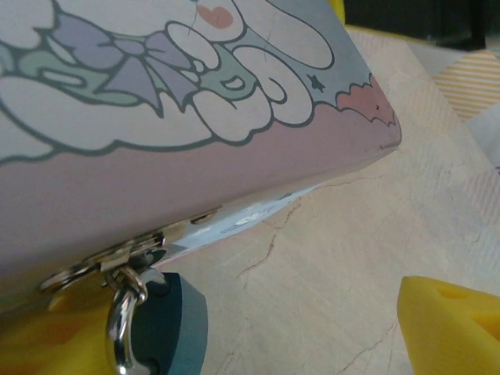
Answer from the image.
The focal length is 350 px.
L/R of the padlock @ (162,321) w.r.t. gripper ... Left
